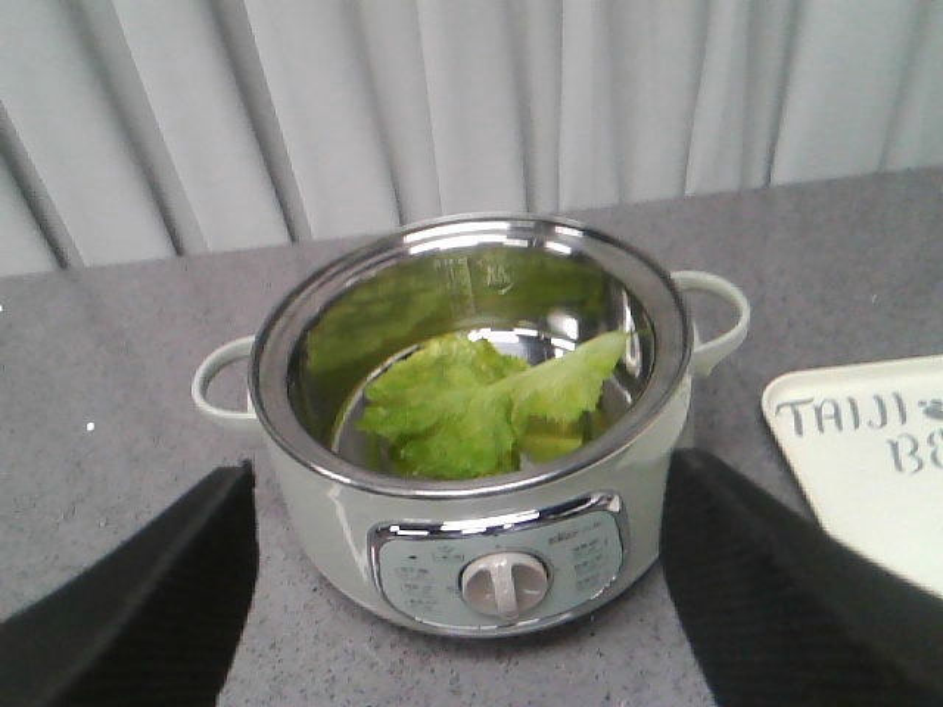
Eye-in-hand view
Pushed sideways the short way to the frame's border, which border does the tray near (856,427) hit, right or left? Right
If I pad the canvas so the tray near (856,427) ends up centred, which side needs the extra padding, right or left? Right
